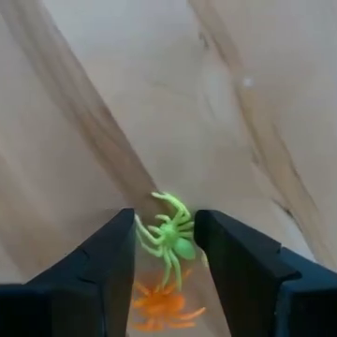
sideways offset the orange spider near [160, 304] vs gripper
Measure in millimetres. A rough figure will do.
6 millimeters left, roughly.
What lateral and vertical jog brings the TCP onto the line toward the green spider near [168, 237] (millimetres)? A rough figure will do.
Translate 4 millimeters left and 0 millimeters down.
